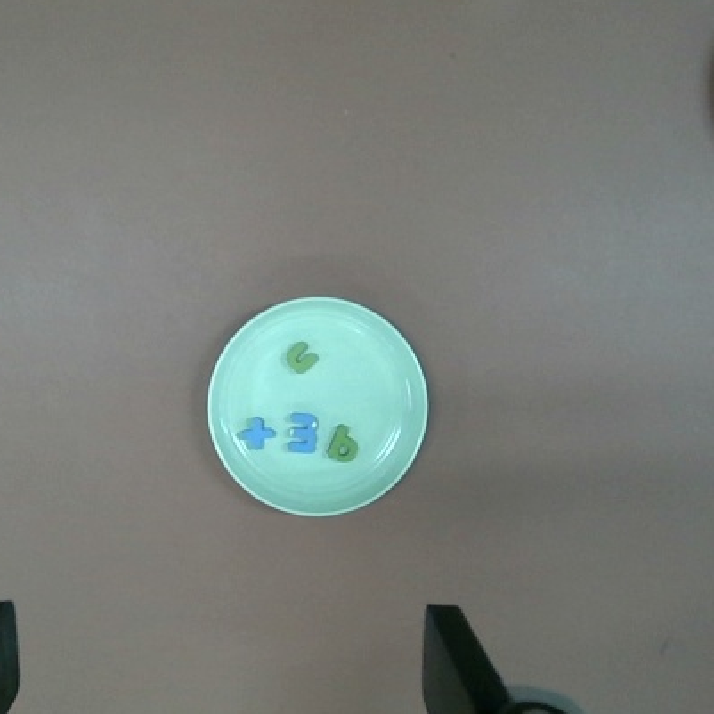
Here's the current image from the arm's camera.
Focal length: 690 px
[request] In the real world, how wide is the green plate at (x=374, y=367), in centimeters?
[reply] Close to 20.1 centimeters.
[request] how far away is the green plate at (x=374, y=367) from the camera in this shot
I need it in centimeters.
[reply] 64.7 centimeters or so.
